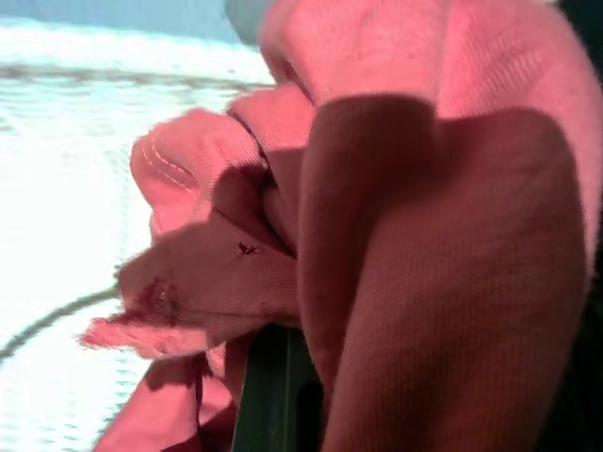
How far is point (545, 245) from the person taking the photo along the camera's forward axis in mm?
51

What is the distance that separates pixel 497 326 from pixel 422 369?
0.012 meters

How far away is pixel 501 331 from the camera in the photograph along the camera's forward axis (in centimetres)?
5.0

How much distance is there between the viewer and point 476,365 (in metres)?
0.050

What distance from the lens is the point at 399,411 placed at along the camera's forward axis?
0.053 m

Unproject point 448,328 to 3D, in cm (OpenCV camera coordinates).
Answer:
(2.1, 1.4, 5.2)

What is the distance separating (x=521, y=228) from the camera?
51 mm

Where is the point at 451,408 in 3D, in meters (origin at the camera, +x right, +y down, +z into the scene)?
(0.022, 0.025, 0.052)

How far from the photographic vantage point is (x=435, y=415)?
0.052m

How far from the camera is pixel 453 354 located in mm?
51

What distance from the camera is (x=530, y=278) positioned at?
0.050 meters

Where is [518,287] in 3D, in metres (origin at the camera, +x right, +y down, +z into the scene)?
(0.030, 0.008, 0.050)

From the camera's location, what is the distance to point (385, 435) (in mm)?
54
